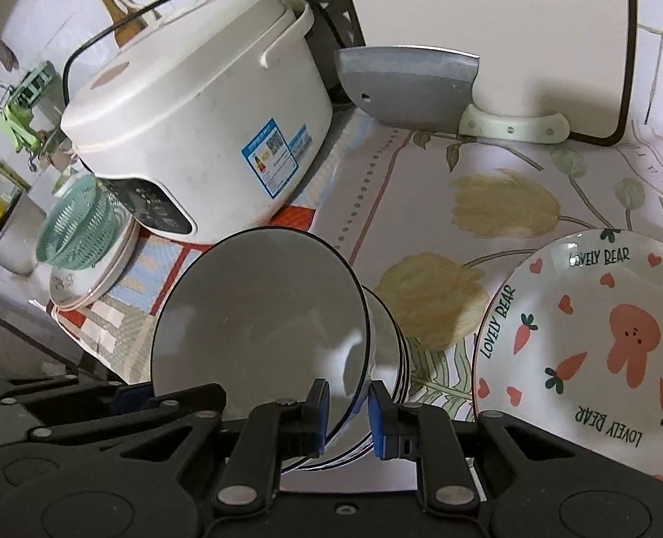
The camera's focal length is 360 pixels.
Question: Depth of the surface at 235,395 from the viewer?
A: 370 millimeters B: 759 millimeters C: 180 millimeters D: 1559 millimeters
Answer: C

Question: Which is the far one, the surface at 363,2 or the surface at 96,251?
A: the surface at 363,2 B: the surface at 96,251
Answer: B

Question: The surface at 280,299 and the surface at 93,117: which of them is farther from the lens?
A: the surface at 280,299 B: the surface at 93,117
Answer: B

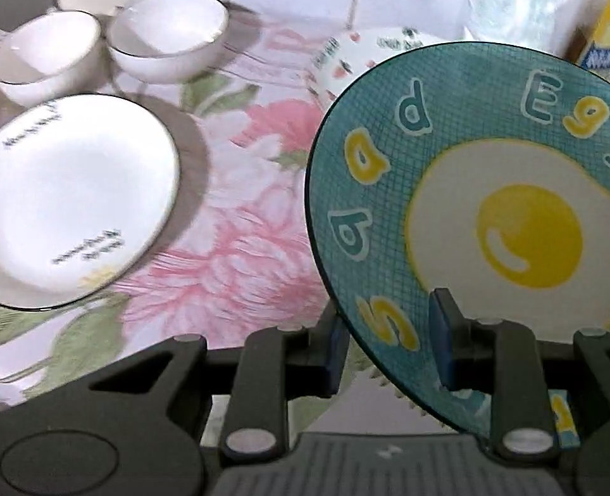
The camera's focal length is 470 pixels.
Question: Depth of the surface at 252,486 from the viewer?
A: 56 millimeters B: 12 millimeters C: 25 millimeters D: 5 millimeters
Answer: A

Question: Which is the far one, the surface at 40,199 or the surface at 271,19?
A: the surface at 40,199 B: the surface at 271,19
Answer: B

Question: The surface at 591,454 and the surface at 239,282: which of them is farther from the lens?
A: the surface at 239,282 B: the surface at 591,454
Answer: A

